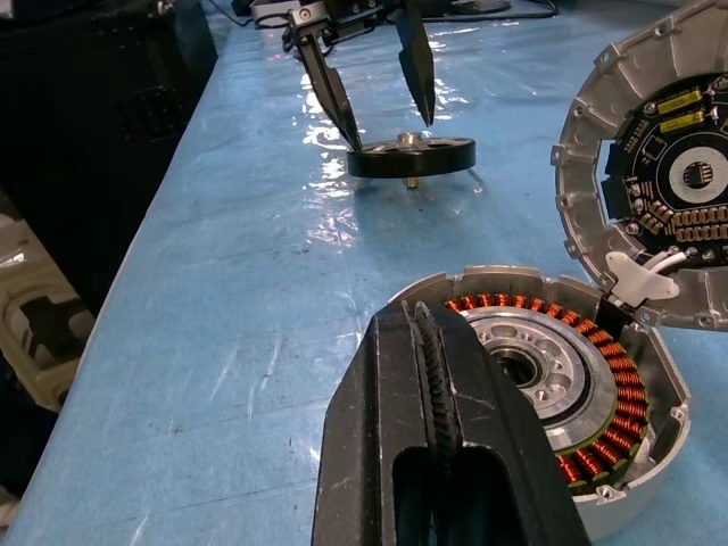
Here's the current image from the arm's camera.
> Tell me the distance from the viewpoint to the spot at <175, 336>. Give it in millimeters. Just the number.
220
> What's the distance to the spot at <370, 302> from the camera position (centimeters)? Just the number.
22.2
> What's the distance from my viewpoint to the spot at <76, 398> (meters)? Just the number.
0.198
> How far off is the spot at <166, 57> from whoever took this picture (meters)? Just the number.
0.687
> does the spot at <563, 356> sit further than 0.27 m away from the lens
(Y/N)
N
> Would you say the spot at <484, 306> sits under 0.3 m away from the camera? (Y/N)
Y
